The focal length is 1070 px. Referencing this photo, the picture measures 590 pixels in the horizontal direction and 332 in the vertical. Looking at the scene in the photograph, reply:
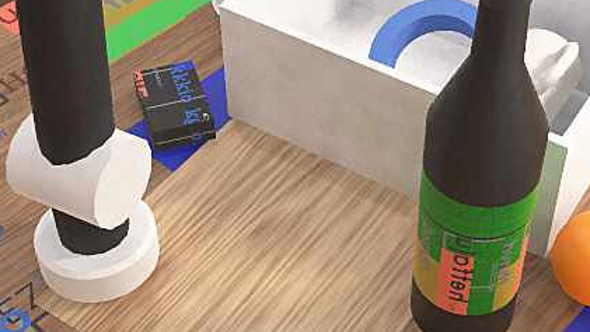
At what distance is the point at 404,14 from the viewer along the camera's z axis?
880mm

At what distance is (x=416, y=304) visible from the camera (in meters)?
0.77

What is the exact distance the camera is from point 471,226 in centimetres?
67.0

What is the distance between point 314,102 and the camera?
2.824 feet

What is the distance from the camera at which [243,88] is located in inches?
35.55

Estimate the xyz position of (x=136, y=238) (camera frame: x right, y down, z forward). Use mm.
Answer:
(-116, 53, 797)

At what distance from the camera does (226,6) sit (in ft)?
2.80

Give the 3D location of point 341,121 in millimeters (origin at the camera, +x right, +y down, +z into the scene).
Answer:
(37, -36, 856)

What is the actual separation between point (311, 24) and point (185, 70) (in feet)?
0.42

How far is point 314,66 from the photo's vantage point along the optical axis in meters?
0.83

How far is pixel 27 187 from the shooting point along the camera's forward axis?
74.2 cm

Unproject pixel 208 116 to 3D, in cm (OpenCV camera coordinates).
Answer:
(-7.3, -4.1, 90.2)

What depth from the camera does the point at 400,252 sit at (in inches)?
32.54
